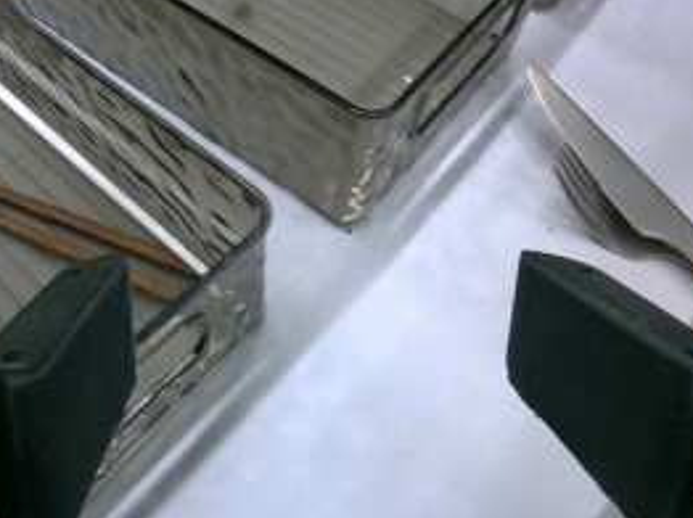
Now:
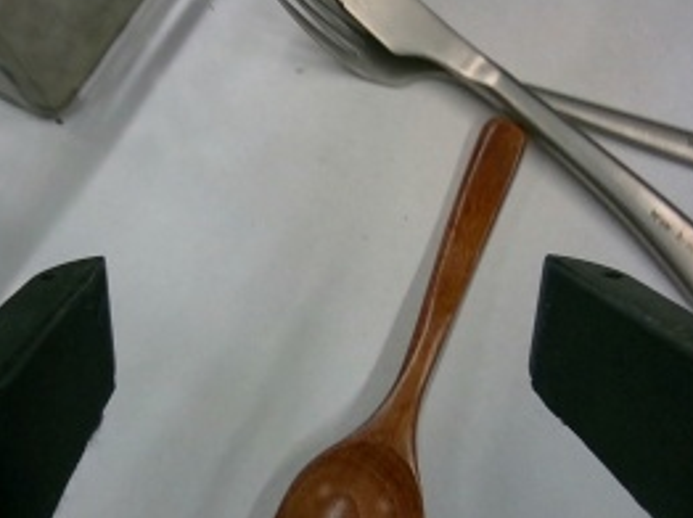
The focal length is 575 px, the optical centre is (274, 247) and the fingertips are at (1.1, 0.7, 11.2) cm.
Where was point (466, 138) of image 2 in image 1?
out of view
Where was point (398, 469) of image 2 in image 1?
out of view
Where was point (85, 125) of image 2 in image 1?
[370, 238]
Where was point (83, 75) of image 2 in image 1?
[376, 198]
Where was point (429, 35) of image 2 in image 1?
[675, 226]
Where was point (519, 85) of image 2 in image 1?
out of view
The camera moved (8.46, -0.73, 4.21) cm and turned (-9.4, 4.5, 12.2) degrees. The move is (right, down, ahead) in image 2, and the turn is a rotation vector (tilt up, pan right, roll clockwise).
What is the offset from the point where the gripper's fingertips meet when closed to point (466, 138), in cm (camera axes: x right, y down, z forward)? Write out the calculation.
In image 1: out of view, so can't triangulate
Depth ≈ 20.3 cm
Right of the camera = (x - centre x) · depth / focal length = (466 - 274) · 20.3 / 575 = 6.8 cm
Down from the camera = (y - centre y) · depth / focal length = (138 - 247) · 20.3 / 575 = -3.8 cm
Offset = (right, down, depth) - fingertips = (6.8, -3.8, 20.3) - (1.1, 0.7, 11.2) = (5.7, -4.5, 9.1) cm
Between the fingers? no
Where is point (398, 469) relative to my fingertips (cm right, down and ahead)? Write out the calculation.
In image 1: out of view, so can't triangulate
Depth ≈ 15.9 cm
Right of the camera = (x - centre x) · depth / focal length = (398 - 274) · 15.9 / 575 = 3.4 cm
Down from the camera = (y - centre y) · depth / focal length = (469 - 247) · 15.9 / 575 = 6.1 cm
Offset = (right, down, depth) - fingertips = (3.4, 6.1, 15.9) - (1.1, 0.7, 11.2) = (2.3, 5.4, 4.7) cm
Between the fingers? no
